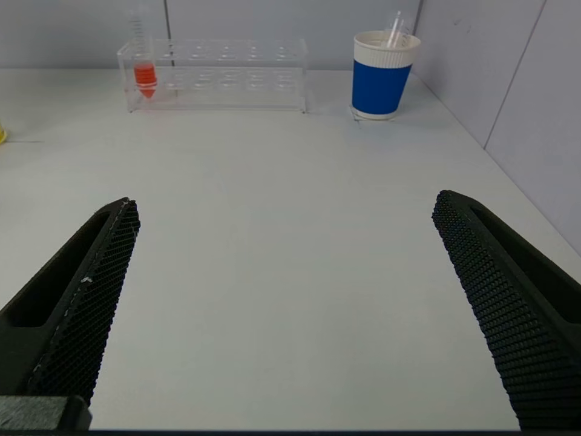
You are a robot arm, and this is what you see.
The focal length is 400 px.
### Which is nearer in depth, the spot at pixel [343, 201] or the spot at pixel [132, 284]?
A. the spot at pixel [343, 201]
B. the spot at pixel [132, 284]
B

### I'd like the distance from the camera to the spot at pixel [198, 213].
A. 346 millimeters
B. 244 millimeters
A

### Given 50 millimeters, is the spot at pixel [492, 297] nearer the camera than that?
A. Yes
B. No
B

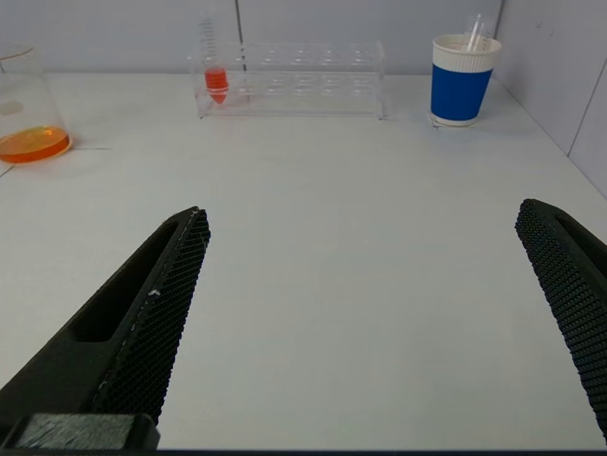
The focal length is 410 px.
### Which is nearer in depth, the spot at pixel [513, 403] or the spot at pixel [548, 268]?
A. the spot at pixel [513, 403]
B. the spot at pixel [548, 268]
B

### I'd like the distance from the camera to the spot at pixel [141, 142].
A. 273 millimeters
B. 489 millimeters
B

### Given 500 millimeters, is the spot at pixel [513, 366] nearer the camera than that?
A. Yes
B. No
A

